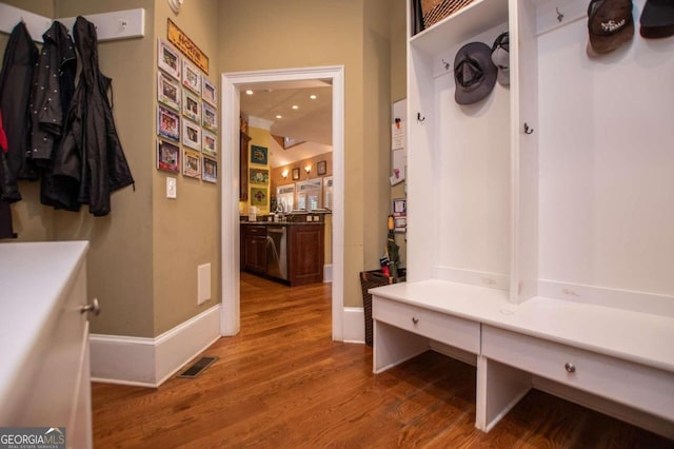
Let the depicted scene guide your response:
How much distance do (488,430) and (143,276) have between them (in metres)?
1.95

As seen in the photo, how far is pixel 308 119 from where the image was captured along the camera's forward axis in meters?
5.62

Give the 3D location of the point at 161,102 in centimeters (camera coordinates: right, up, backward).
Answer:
(-105, 73, -172)

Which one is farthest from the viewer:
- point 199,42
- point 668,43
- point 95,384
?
point 199,42

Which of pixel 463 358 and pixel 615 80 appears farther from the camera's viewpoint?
pixel 463 358

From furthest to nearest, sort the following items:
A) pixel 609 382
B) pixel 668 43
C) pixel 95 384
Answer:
pixel 95 384
pixel 668 43
pixel 609 382

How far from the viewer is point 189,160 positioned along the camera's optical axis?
196cm

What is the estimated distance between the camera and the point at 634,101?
49.3 inches

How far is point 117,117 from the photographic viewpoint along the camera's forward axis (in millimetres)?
1687

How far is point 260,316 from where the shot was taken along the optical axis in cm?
280

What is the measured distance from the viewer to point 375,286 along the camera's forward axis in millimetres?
2102

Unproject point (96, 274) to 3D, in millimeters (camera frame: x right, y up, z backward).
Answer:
(-1425, -296, -1703)

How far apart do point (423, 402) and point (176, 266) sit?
1666 millimetres

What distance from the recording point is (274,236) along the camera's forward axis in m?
4.40

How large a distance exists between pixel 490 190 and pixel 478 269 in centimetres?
49

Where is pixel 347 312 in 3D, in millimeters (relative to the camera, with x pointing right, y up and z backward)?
(78, -681, -2229)

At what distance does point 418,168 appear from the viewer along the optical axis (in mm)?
1885

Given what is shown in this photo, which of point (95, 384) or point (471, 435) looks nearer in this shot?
point (471, 435)

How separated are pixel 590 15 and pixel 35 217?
9.84 ft

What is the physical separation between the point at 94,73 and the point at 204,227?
108cm

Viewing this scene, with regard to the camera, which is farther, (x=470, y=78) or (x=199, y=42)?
(x=199, y=42)

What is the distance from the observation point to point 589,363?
1.01m

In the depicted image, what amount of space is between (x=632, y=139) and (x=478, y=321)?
3.42 feet
